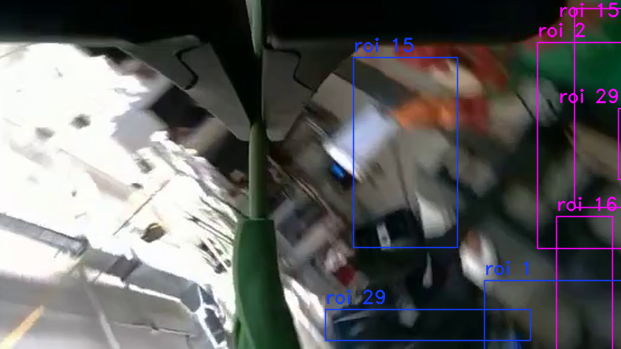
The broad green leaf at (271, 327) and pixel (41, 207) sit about 3.6m from each other.
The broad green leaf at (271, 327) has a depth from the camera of 0.1m.
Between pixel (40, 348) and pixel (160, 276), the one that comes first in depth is pixel (40, 348).
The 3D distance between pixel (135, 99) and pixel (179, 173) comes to 0.7m.
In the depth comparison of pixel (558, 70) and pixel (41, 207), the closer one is pixel (558, 70).
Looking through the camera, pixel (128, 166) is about 3.3m away.
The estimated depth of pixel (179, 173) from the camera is 3.5m.
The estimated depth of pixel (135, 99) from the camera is 3.2m.
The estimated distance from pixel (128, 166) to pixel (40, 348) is 1.6m.
